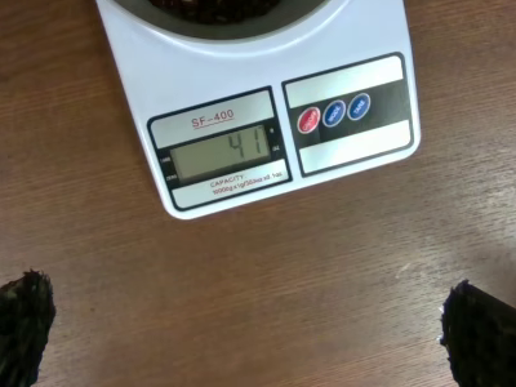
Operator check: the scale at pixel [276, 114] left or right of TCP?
Hmm, right.

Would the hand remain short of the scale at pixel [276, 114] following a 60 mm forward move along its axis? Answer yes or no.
yes

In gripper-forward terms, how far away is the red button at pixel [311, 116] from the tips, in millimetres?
144 mm from the fingertips.

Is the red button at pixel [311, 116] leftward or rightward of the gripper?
Right!

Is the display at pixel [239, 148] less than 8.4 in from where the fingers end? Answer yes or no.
yes

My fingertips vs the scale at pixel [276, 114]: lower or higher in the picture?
The fingertips are lower in the picture.

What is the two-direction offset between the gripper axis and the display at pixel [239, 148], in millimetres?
It's 9 mm to the left and 25 mm down in the gripper's frame.

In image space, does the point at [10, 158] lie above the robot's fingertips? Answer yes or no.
Yes.

